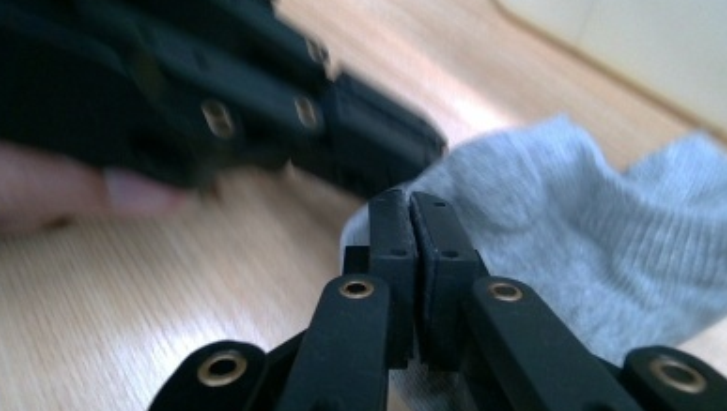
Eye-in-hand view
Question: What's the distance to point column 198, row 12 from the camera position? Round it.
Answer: 9 cm.

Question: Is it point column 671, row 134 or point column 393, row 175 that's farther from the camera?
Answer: Point column 671, row 134.

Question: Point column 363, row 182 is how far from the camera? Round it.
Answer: 10 cm.

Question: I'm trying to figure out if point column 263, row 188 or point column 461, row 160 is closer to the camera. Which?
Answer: Point column 461, row 160.

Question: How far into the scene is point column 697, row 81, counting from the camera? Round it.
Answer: 13 cm.

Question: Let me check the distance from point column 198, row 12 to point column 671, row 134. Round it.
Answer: 15 cm.

